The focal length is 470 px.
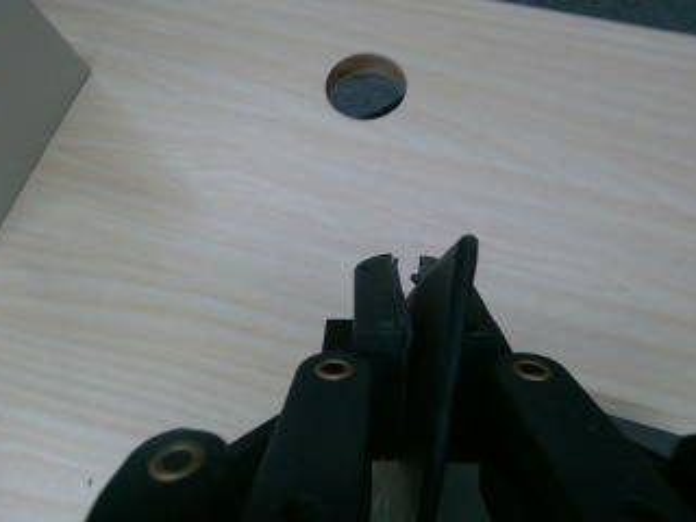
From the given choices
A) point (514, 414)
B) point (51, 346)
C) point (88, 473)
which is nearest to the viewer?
point (514, 414)

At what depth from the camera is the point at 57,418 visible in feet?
0.779

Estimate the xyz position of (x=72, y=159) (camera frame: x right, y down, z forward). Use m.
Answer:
(-0.162, -0.060, 0.284)

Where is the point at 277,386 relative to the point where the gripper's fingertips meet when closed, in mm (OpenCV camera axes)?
(-47, 55, 122)

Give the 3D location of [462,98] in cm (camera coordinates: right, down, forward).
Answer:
(6.8, -9.6, 27.7)

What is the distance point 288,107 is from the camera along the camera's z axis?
11.20 inches

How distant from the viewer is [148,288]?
0.255 m

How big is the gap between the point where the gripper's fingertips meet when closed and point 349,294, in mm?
135

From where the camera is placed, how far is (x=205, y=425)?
23.1cm

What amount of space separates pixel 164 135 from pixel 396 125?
0.453ft

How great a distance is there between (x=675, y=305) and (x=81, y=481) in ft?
0.993

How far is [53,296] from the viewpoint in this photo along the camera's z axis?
257mm

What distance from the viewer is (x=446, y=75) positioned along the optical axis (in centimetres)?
28.4

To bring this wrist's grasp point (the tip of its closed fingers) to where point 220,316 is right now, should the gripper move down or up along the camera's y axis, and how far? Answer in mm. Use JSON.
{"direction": "down", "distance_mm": 22}

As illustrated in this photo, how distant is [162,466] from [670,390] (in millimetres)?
241

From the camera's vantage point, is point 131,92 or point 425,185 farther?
point 131,92

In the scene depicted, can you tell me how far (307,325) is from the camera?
0.795 feet

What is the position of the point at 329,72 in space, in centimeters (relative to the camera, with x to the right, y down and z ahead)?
(-1.1, -11.5, 29.0)

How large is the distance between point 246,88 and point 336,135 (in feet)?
0.216

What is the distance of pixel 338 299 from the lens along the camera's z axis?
24.5 cm

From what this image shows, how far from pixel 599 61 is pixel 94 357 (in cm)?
33.0

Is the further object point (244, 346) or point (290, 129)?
point (290, 129)

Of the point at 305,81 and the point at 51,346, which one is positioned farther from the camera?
the point at 305,81

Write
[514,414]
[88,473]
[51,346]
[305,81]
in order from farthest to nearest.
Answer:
[305,81]
[51,346]
[88,473]
[514,414]

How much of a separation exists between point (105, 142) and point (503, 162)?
23.4 cm

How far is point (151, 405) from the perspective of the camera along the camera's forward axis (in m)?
0.236

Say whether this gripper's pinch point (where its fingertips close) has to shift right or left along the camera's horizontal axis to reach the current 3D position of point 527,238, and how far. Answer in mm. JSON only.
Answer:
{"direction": "right", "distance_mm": 83}
